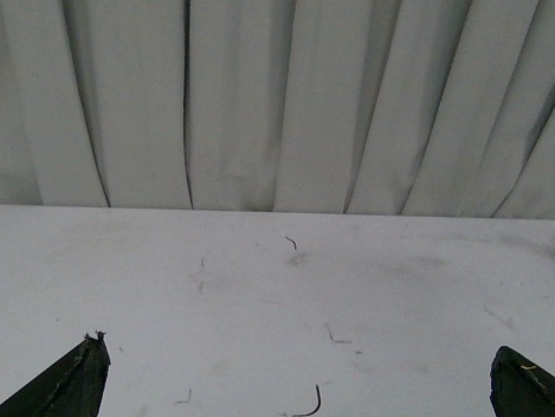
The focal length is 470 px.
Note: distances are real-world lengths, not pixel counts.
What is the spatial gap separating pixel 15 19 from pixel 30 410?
1.886 feet

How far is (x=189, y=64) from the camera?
57.6 cm

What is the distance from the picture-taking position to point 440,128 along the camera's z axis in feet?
2.056

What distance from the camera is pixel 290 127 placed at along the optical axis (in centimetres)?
61.8

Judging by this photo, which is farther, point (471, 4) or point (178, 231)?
point (178, 231)

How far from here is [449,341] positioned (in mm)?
482

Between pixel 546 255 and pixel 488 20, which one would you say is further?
pixel 546 255

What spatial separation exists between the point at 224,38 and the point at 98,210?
11.90 inches

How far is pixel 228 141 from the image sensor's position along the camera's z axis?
0.633m

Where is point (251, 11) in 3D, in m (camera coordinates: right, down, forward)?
(-0.030, -0.222, 0.549)

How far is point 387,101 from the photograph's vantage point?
607mm

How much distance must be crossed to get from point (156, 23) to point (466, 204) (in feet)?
1.609

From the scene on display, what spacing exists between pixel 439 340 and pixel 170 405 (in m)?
0.276

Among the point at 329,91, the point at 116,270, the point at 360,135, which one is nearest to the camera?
the point at 116,270

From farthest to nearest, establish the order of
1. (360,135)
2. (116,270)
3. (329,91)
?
(360,135), (329,91), (116,270)

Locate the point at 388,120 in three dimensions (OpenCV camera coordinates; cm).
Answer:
(14.2, -11.2, 62.2)

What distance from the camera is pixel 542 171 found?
2.232 ft

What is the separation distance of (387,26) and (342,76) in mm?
74

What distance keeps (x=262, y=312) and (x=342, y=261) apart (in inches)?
5.82

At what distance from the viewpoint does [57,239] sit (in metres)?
0.599

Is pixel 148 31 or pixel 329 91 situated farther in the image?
pixel 329 91

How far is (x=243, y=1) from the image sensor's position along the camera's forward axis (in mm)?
543

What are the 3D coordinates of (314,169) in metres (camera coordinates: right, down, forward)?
(0.049, -0.052, 0.656)
